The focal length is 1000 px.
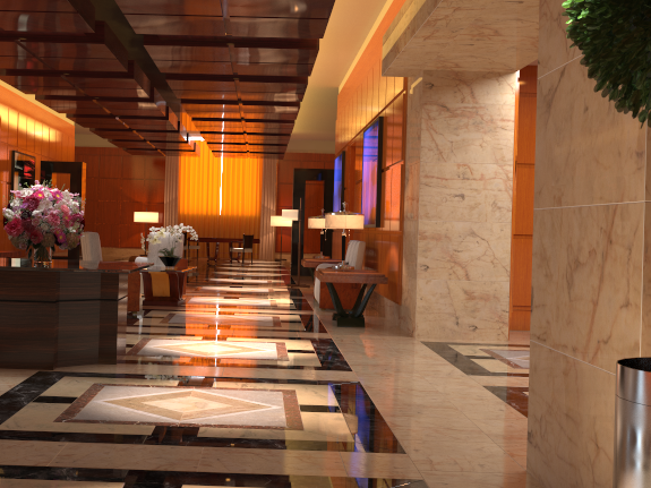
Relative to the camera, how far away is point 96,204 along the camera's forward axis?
3441 cm

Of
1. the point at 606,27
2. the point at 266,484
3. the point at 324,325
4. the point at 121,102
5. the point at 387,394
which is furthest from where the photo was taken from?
the point at 121,102

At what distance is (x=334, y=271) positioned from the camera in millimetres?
11581

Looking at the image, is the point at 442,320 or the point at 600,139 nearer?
the point at 600,139

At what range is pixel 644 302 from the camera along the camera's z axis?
338cm

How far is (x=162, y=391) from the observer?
6.43m

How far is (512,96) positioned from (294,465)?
6.64 meters

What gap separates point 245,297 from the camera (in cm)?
1548

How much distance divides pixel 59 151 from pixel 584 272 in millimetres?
23431

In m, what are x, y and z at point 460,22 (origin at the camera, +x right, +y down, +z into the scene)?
(1.05, -1.74, 7.96)

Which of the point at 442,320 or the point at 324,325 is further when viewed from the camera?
the point at 324,325

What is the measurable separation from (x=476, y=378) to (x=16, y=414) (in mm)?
3561

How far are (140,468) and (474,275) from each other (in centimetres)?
647

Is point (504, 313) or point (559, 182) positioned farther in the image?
point (504, 313)

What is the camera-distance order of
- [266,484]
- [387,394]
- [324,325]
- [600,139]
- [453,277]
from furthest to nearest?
[324,325] > [453,277] > [387,394] > [266,484] > [600,139]

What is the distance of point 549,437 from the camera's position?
436cm

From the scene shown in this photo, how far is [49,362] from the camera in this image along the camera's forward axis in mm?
7115

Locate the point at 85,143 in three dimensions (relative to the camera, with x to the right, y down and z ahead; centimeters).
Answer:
(-837, -352, 3442)

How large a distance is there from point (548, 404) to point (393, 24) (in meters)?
6.23

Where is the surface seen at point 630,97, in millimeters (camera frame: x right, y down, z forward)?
(694, -335, 2361)

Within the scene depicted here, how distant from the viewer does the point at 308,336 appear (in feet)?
33.1

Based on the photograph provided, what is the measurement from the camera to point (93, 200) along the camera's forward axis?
3444 cm

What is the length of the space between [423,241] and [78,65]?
613 cm
